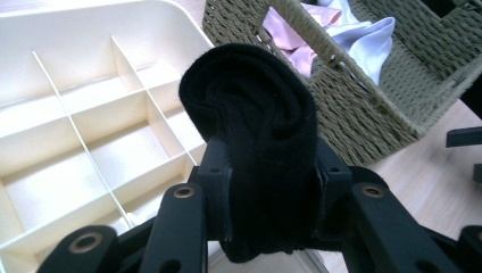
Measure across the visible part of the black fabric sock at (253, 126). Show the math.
Physical size ~ 7.6 cm
Endpoints: (231, 44), (289, 252)
Size in pixels = sqrt((289 - 231)**2 + (252 - 44)**2) = 216 px
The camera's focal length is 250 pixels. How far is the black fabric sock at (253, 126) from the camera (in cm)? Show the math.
Distance from the camera = focal length * physical size / size in pixels = 250 * 7.6 / 216 = 8.8 cm
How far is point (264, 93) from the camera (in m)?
0.087
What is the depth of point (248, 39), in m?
0.264
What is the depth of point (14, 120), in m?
0.200
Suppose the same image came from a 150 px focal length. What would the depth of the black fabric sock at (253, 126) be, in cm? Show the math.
Distance from the camera = focal length * physical size / size in pixels = 150 * 7.6 / 216 = 5.3 cm
